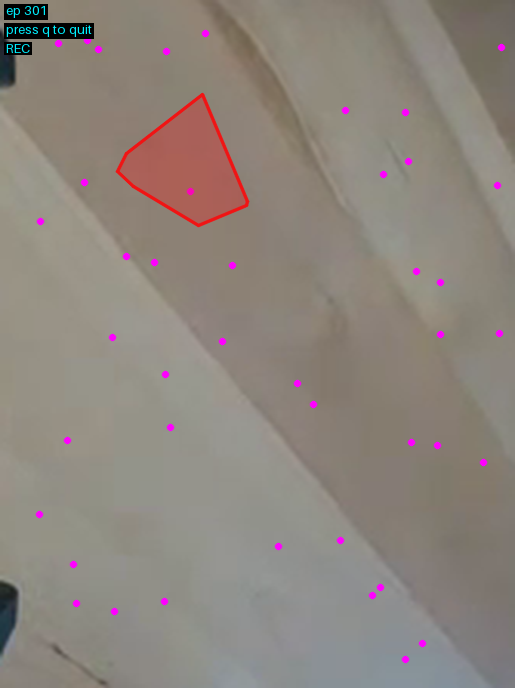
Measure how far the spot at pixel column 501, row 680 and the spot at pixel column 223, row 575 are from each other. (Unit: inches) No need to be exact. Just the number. 5
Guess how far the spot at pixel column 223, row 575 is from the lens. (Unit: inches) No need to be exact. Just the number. 11
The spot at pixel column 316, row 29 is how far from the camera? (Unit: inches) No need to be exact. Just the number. 9
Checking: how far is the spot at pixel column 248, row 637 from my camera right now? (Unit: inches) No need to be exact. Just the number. 11
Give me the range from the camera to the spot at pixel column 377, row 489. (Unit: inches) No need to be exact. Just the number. 12
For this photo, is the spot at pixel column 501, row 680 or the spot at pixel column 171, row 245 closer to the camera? spot at pixel column 171, row 245
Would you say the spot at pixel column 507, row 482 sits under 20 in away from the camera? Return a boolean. True
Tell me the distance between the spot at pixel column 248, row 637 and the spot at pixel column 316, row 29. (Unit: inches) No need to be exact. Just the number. 7
